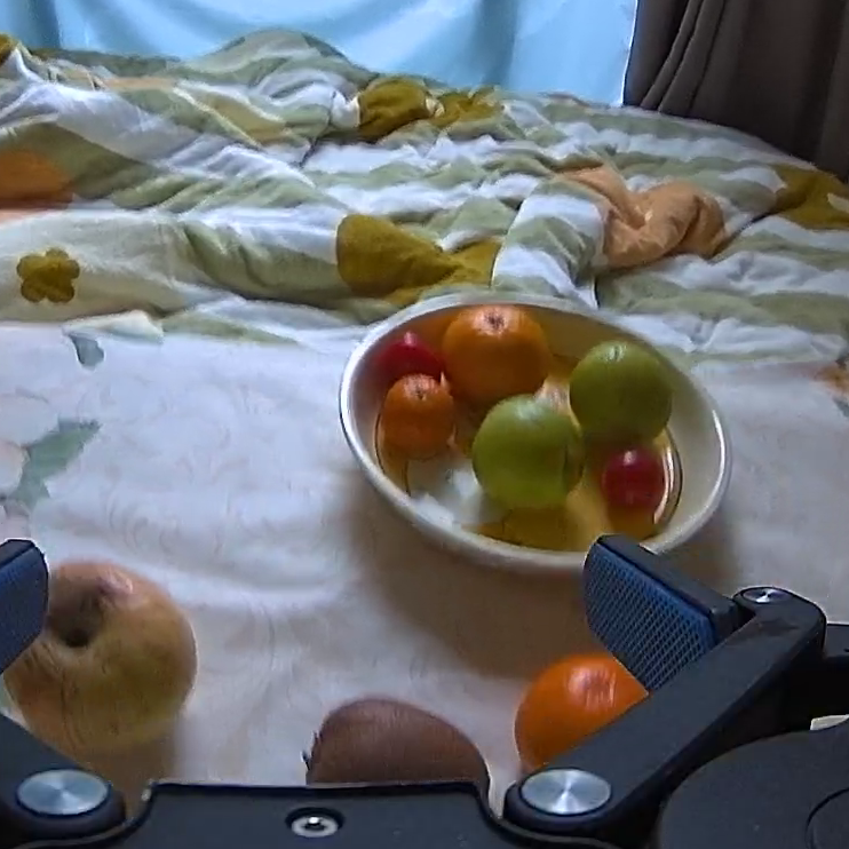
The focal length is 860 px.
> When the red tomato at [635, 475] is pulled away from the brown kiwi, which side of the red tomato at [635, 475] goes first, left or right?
right
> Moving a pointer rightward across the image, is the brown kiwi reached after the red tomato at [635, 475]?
no
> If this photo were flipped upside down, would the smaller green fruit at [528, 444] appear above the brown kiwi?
no
